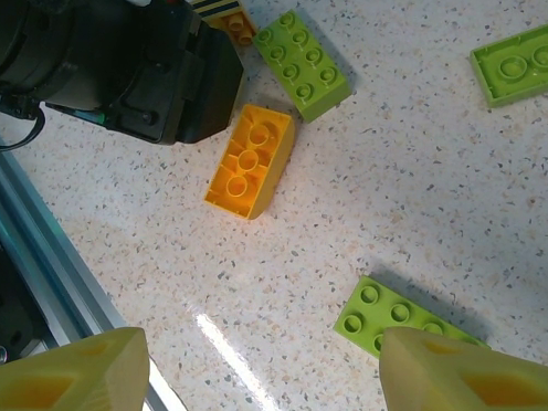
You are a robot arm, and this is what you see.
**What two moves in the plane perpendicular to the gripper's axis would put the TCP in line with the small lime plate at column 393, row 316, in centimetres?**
6.3 to the right and 7.3 down

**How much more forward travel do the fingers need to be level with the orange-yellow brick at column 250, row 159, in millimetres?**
166

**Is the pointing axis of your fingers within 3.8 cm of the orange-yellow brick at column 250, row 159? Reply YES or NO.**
YES

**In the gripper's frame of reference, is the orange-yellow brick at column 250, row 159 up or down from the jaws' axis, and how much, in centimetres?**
2.5 down

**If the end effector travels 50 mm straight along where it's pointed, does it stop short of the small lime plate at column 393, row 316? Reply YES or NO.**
YES

